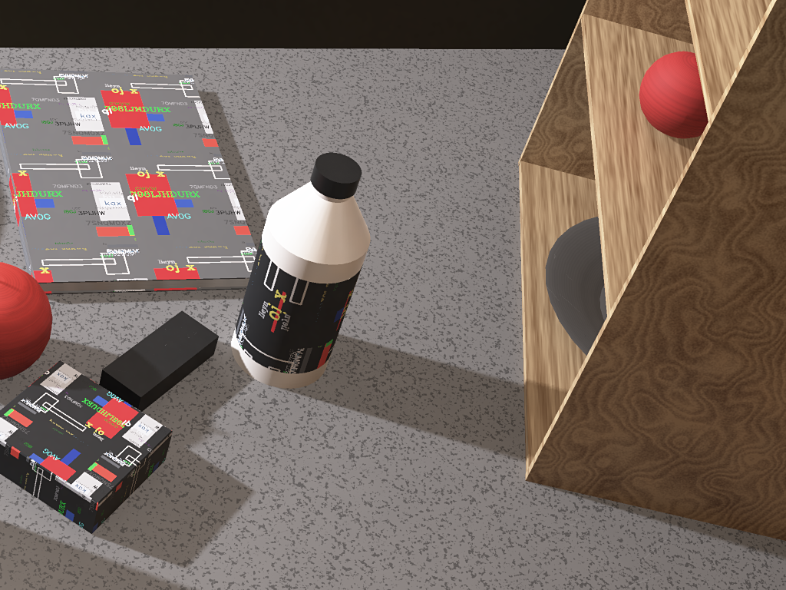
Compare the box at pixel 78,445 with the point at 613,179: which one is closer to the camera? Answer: The box at pixel 78,445.
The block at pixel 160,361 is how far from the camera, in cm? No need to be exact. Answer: 95 cm.
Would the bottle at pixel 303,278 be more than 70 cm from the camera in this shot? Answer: Yes.
